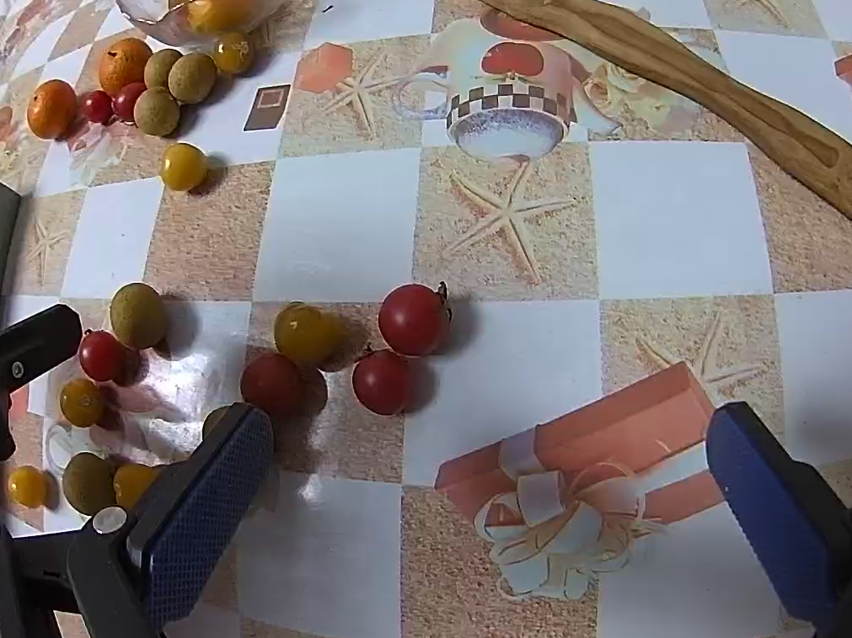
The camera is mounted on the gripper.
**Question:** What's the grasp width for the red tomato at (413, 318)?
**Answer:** 2.3 centimeters.

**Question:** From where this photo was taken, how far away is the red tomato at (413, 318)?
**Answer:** 16.1 centimeters.

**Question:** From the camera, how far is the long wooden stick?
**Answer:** 17.1 centimeters.

